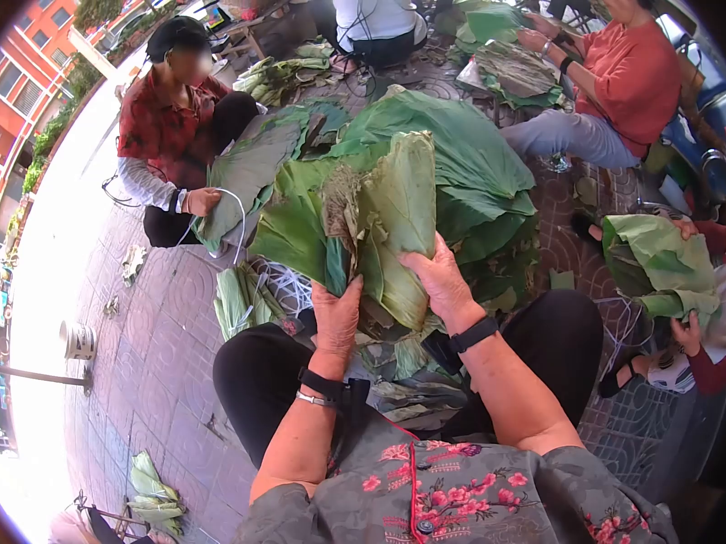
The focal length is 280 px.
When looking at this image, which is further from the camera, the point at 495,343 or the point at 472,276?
the point at 472,276

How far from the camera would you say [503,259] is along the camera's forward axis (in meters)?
0.678

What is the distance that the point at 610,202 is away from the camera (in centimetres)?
80.7

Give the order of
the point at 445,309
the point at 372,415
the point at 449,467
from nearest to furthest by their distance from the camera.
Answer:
1. the point at 449,467
2. the point at 445,309
3. the point at 372,415

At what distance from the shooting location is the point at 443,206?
50.3 centimetres

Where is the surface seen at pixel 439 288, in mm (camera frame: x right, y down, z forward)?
(100, 21, 355)

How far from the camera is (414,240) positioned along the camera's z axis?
1.299ft

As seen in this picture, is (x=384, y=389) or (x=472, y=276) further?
(x=384, y=389)

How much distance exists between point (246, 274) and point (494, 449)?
0.925m

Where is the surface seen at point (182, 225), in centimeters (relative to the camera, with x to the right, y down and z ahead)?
(-55.9, -14.5, 72.5)

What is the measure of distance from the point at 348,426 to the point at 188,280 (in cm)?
104.8

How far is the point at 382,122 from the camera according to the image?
539mm

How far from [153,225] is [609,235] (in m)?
1.245

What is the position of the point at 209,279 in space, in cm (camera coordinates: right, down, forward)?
(-64.7, 3.2, 104.7)

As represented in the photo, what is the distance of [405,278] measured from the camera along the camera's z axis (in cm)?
39.7

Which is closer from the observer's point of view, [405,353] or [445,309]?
[445,309]

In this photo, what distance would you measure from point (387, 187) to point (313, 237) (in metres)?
0.137

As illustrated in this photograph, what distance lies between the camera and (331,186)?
350mm

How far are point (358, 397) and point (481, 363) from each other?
0.179 metres

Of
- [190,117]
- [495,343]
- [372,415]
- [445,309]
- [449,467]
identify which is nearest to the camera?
[449,467]

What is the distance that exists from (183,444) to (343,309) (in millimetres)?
1167

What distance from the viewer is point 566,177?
0.867m

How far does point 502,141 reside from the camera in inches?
23.48
